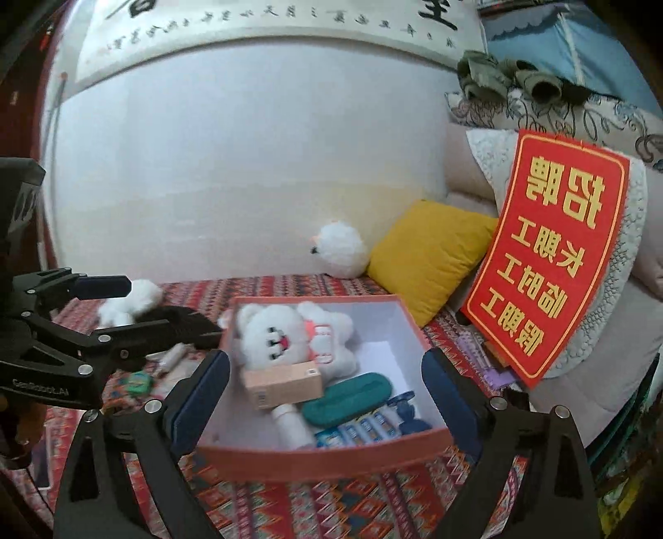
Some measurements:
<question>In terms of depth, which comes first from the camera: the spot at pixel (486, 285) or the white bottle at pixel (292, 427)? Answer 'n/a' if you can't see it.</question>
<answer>white bottle at pixel (292, 427)</answer>
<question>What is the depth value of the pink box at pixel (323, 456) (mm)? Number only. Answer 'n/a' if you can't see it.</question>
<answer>237</answer>
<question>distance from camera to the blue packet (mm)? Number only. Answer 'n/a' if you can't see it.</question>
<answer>367</answer>
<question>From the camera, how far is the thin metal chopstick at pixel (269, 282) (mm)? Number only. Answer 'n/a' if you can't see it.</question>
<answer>n/a</answer>
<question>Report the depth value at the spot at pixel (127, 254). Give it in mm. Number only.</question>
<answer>749</answer>
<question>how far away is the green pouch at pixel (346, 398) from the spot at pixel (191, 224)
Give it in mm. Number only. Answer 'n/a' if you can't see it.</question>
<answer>716</answer>
